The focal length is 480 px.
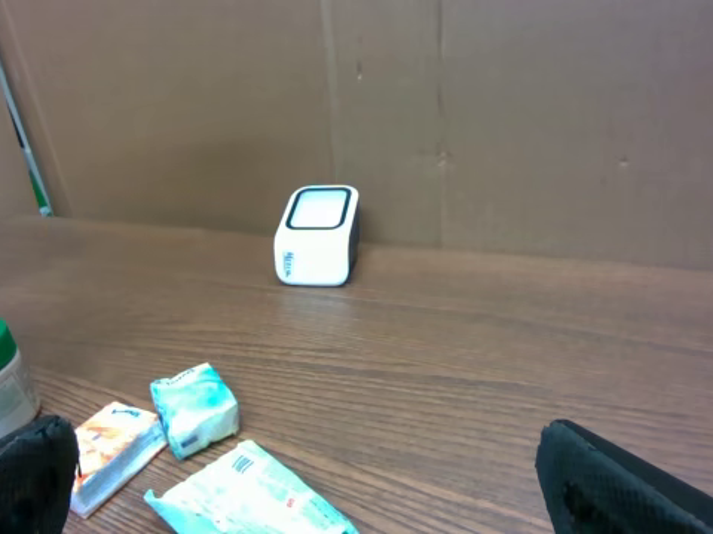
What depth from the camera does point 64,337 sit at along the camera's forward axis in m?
0.497

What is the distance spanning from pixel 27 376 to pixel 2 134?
905 millimetres

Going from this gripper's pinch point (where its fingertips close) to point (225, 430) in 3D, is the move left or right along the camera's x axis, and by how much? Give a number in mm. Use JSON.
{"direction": "left", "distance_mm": 87}

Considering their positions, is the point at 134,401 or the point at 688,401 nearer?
the point at 688,401

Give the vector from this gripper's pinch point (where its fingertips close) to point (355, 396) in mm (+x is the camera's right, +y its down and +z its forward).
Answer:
(8, 70, 296)

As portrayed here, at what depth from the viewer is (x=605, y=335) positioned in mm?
449

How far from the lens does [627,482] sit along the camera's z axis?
0.073 m

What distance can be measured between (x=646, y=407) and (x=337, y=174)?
44.8 cm

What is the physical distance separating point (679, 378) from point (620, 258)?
0.212 m

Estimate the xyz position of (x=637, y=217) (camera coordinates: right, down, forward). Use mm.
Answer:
(302, -54, 549)

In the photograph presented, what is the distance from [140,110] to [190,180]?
14.3 centimetres

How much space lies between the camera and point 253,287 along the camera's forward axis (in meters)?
0.579

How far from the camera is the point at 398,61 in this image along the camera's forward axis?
575 mm

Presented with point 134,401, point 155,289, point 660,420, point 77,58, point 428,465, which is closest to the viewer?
point 428,465

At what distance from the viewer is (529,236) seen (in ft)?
1.978

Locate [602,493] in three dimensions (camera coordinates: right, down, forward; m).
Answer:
(0.038, 0.035, 0.079)

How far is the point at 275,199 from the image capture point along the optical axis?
0.732 m

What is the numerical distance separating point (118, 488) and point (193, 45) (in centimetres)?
60.4

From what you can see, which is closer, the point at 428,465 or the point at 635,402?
the point at 428,465

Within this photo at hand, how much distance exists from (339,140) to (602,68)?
0.306 metres

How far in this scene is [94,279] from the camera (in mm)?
634

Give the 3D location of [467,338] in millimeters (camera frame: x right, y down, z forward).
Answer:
(100, 66, 456)

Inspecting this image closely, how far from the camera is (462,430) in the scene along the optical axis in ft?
1.156

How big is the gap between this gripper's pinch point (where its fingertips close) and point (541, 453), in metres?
0.046

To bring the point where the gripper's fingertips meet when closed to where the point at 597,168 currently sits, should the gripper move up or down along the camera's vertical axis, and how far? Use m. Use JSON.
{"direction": "up", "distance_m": 0.141}

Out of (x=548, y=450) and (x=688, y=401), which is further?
(x=688, y=401)

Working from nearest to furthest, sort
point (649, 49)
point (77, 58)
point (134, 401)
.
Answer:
1. point (134, 401)
2. point (649, 49)
3. point (77, 58)
